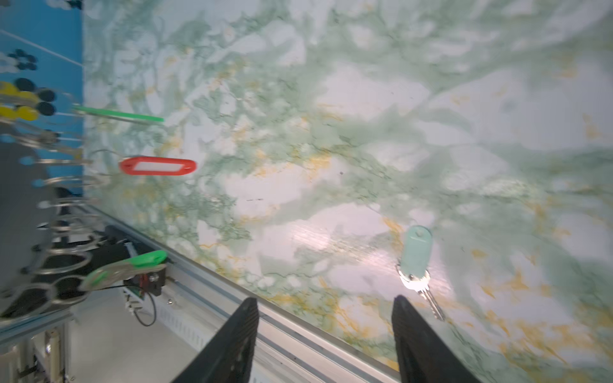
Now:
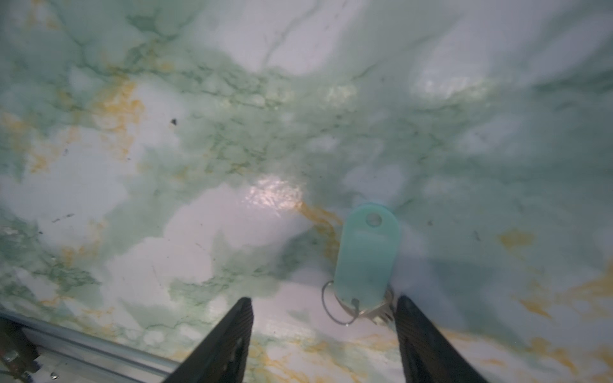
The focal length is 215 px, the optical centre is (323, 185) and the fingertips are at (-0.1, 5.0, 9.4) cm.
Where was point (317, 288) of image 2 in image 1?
[383, 264]
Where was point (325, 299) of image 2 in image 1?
[385, 271]
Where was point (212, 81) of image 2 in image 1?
[364, 163]
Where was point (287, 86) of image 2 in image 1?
[394, 173]
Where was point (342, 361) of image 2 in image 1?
[384, 314]
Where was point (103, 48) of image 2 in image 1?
[323, 141]
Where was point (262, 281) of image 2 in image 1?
[353, 255]
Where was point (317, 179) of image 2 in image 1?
[397, 210]
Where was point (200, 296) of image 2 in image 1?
[313, 258]
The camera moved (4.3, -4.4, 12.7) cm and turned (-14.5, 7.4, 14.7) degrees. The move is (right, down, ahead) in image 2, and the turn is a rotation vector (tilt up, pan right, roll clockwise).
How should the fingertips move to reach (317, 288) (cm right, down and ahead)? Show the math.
Same point in image 1: (383, 264)
Lens distortion: small
With the camera's turn undone = (383, 264) rotated by (14.5, -7.4, -14.7) degrees = (362, 193)
Disparity in y = 193 - 288 = -95 px
Pixels from centre = 193 - 185 = 8 px
Depth = (focal length × move down - pixels from centre × move ahead) / disparity = (215 × (-4.4) - 8 × 12.7) / (-95) = (-946 - 101.6) / (-95) = -1047.6 / (-95) = 11.0 cm
Right of the camera ≈ -0.3 cm
Down from the camera ≈ 5.0 cm
Offset = (right, down, depth) - fingertips = (-0.3, 5.0, 11.0) - (-0.1, 5.0, 9.4) = (-0.2, 0.0, 1.6) cm
Would closing now pinch that exact spot? no
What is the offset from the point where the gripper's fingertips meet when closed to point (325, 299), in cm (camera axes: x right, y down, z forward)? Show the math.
Same point in image 1: (385, 271)
Lens distortion: small
With the camera's turn undone = (385, 271) rotated by (14.5, -7.4, -14.7) degrees = (365, 198)
Disparity in y = 198 - 299 = -101 px
Pixels from centre = 198 - 185 = 13 px
Depth = (focal length × move down - pixels from centre × move ahead) / disparity = (215 × (-4.4) - 13 × 12.7) / (-101) = (-946 - 165.1) / (-101) = -1111.1 / (-101) = 11.0 cm
Right of the camera ≈ 0.1 cm
Down from the camera ≈ 5.5 cm
Offset = (right, down, depth) - fingertips = (0.1, 5.5, 11.0) - (-0.1, 5.0, 9.4) = (0.2, 0.5, 1.6) cm
Would closing now pinch that exact spot? maybe
